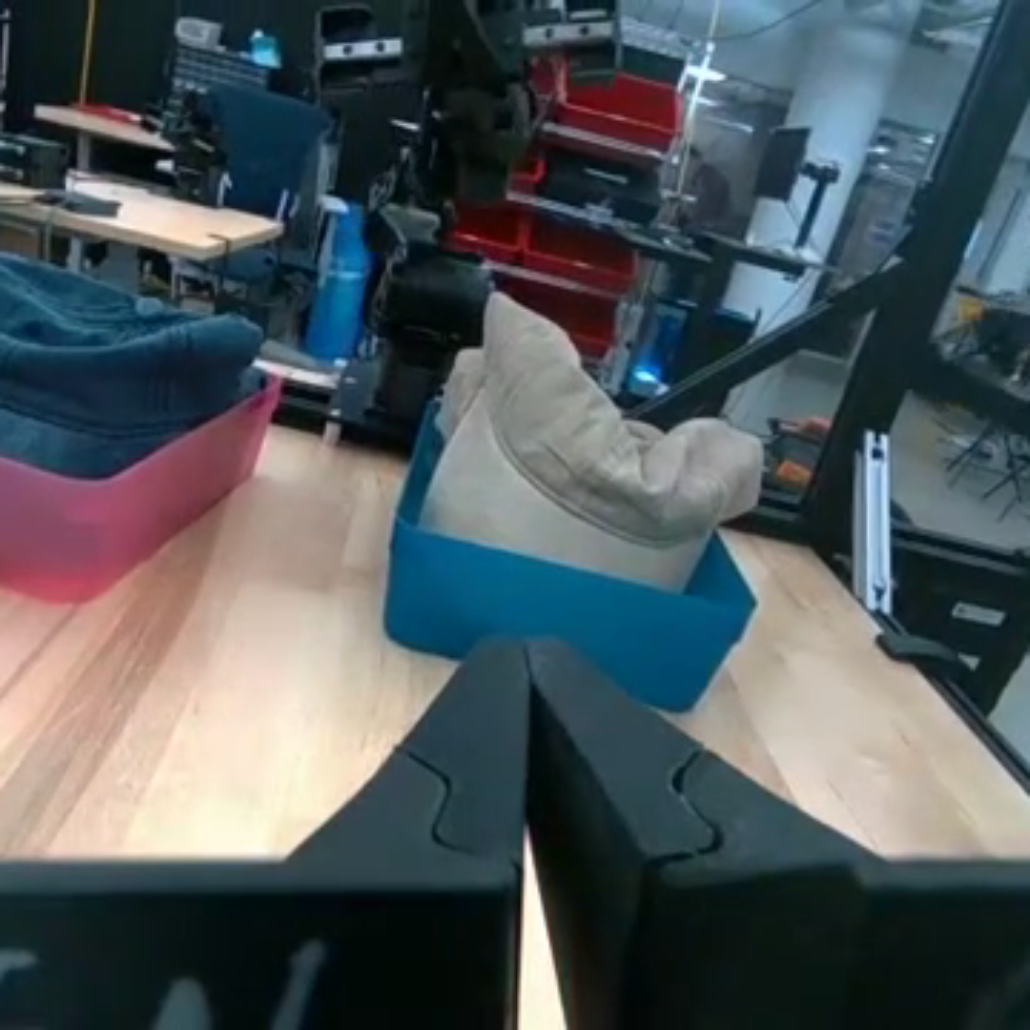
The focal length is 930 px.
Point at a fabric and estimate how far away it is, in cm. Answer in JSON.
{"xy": [576, 487], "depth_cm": 48.3}
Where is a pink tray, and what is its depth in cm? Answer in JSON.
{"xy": [47, 533], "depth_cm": 42.2}
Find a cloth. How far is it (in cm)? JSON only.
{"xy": [84, 373], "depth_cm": 47.7}
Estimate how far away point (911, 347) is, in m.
0.720
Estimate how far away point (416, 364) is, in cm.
74.2
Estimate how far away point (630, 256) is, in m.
4.337
